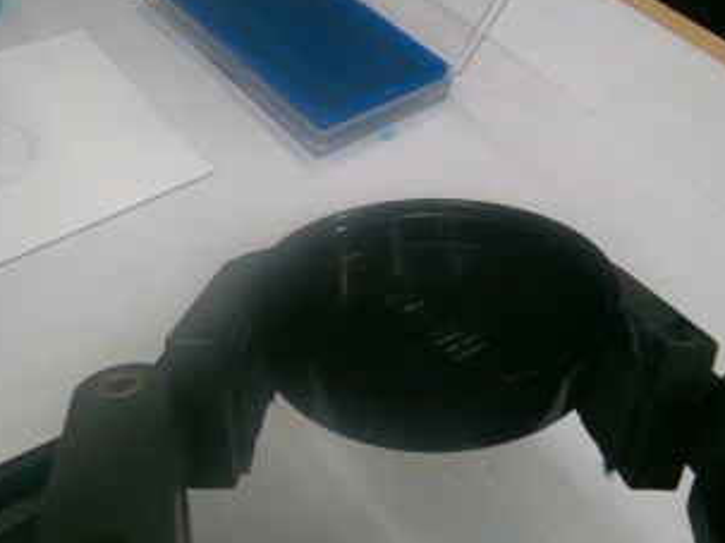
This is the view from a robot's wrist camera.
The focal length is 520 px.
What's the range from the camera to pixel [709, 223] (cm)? Pixel [709, 223] sits about 24.5 centimetres away.
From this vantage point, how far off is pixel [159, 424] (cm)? Estimated at 6.3 centimetres.
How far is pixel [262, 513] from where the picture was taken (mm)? That's 136 millimetres.
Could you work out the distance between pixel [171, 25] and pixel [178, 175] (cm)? roughly 10.2 centimetres
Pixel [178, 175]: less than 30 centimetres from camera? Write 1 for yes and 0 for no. 1
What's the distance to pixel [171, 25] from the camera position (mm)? 255 millimetres.
